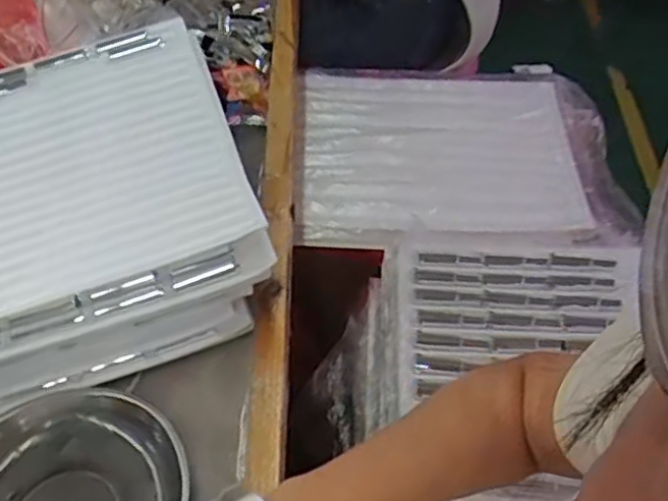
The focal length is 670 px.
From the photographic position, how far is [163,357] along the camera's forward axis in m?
0.593

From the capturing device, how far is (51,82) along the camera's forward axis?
26.73 inches

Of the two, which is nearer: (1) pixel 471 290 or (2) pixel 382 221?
(1) pixel 471 290

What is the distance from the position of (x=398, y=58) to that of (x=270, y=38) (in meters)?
0.311

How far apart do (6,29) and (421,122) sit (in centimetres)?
54.5

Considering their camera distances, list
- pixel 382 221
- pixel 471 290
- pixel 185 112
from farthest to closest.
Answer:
pixel 382 221, pixel 471 290, pixel 185 112

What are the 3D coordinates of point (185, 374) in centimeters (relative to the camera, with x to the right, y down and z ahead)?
(-13.1, 10.9, 59.3)

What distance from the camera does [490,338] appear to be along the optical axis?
716mm

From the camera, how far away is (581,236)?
2.658 feet

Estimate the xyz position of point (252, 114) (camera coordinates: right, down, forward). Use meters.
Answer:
(-0.098, -0.163, 0.803)

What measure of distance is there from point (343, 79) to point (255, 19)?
0.170m

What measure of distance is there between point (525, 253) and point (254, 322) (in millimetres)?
359

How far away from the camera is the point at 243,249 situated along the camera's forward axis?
56.7 centimetres

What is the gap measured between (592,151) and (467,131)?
0.177m

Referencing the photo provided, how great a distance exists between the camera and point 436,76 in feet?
3.367

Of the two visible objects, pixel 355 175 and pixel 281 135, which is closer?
pixel 281 135

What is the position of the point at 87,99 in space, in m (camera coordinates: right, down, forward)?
(-0.244, -0.150, 0.665)

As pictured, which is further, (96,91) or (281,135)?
(281,135)

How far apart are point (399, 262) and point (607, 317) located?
23.6 centimetres

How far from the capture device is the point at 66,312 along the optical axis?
541 millimetres

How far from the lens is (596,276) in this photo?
76.7 cm

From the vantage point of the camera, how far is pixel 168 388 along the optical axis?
583 millimetres

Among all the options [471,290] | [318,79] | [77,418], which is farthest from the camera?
[318,79]
